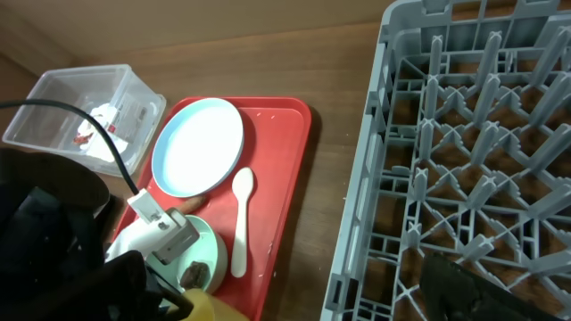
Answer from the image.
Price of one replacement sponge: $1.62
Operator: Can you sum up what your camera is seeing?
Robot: I see a wooden surface with a grey plastic dish rack on the right, and on the left a red tray holding a spoon and dishes, next to a clear plastic container.
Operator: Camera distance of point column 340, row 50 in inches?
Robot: About 19.1 inches
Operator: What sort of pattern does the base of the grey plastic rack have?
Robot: It has an open lattice pattern with rows of upright prongs.
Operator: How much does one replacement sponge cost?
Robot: One replacement sponge costs $1.62.
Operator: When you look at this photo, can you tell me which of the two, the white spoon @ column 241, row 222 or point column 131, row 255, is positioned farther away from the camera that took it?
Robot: The white spoon @ column 241, row 222
